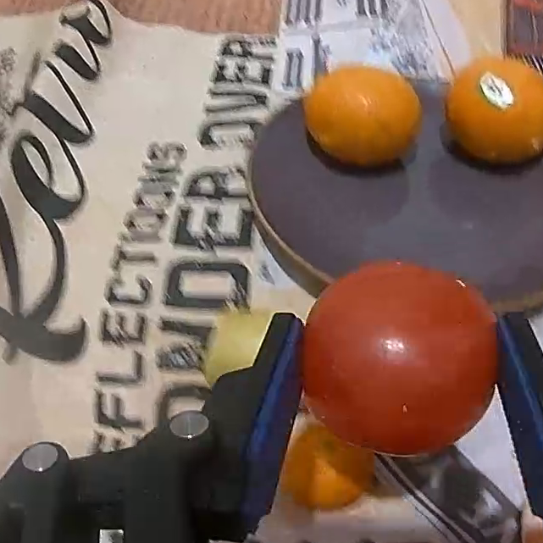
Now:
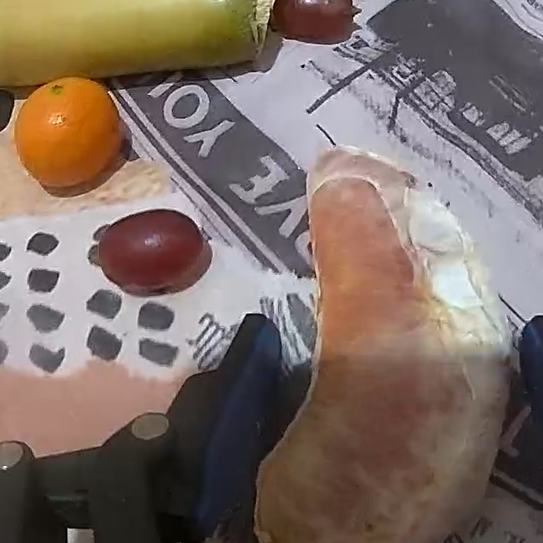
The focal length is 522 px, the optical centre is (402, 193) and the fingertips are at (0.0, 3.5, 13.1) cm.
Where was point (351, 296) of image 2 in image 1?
out of view
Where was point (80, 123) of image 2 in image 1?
[344, 472]
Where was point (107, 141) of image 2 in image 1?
[362, 479]
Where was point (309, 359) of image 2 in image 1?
out of view
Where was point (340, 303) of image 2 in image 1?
out of view
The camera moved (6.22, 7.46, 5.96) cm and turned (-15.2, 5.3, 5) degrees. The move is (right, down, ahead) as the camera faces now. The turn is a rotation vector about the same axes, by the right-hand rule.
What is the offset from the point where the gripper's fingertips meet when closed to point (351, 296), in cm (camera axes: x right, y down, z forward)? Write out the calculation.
In image 1: out of view, so can't triangulate
Depth by eye ≈ 11.8 cm
Right of the camera = (x − centre x) × depth / focal length = (351 − 402) × 11.8 / 522 = -1.2 cm
Down from the camera = (y − centre y) × depth / focal length = (296 − 193) × 11.8 / 522 = 2.3 cm
Offset = (right, down, depth) − fingertips = (-1.2, 2.3, 11.8) − (0.0, 3.5, 13.1) = (-1.2, -1.2, -1.3) cm
Between the fingers? maybe
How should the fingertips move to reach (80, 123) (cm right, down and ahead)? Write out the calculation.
In image 1: (344, 472)
Lens distortion: too large to triangulate
Depth by eye ≈ 12.3 cm
Right of the camera ≈ -8.9 cm
Down from the camera ≈ -1.9 cm
Offset = (right, down, depth) − fingertips = (-8.9, -1.9, 12.3) − (0.0, 3.5, 13.1) = (-8.9, -5.4, -0.8) cm
Between the fingers? no
